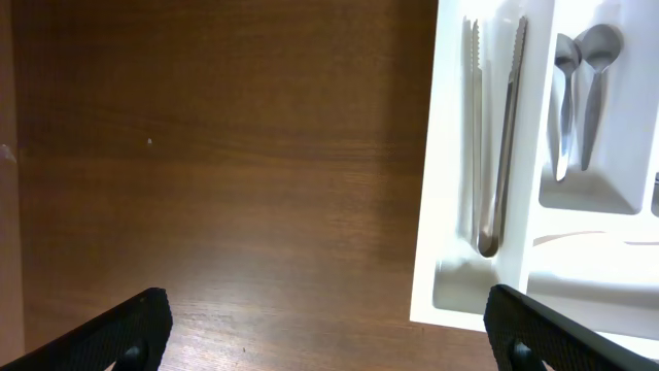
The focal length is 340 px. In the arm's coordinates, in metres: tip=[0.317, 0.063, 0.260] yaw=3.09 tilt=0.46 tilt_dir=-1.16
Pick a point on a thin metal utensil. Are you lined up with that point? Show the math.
Thin metal utensil: at (490, 238)
Going straight down, the gripper lands at: (383, 207)
Error right in the picture ≈ 0.109 m
Error up in the picture ≈ -0.028 m
Picture right, in the arm's axes = (cos(yaw), sin(yaw)) = (cos(3.09), sin(3.09)) = (-0.999, 0.052)
Picture up, in the arm's axes = (-sin(yaw), cos(yaw)) = (-0.052, -0.999)
Move = error right · picture right + error up · picture up = 0.109 · (-0.999, 0.052) + (-0.028) · (-0.052, -0.999) = (-0.107, 0.034) m
Target = tip + move = (0.317, 0.063) + (-0.107, 0.034) = (0.210, 0.097) m
Length of the move = √((-0.107)² + 0.034²) = 0.112 m
Lined up (within 0.02 m)? 0.112 ≥ 0.02, so no
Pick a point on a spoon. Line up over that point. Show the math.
Spoon: at (568, 55)
Going straight down, the gripper lands at: (383, 207)
Error right in the picture ≈ 0.168 m
Error up in the picture ≈ 0.146 m
Picture right, in the arm's axes = (cos(yaw), sin(yaw)) = (cos(3.09), sin(3.09)) = (-0.999, 0.052)
Picture up, in the arm's axes = (-sin(yaw), cos(yaw)) = (-0.052, -0.999)
Move = error right · picture right + error up · picture up = 0.168 · (-0.999, 0.052) + 0.146 · (-0.052, -0.999) = (-0.175, -0.137) m
Target = tip + move = (0.317, 0.063) + (-0.175, -0.137) = (0.142, -0.074) m
Length of the move = √((-0.175)² + (-0.137)²) = 0.222 m
Lined up before moving (within 0.02 m)? 0.222 ≥ 0.02, so no
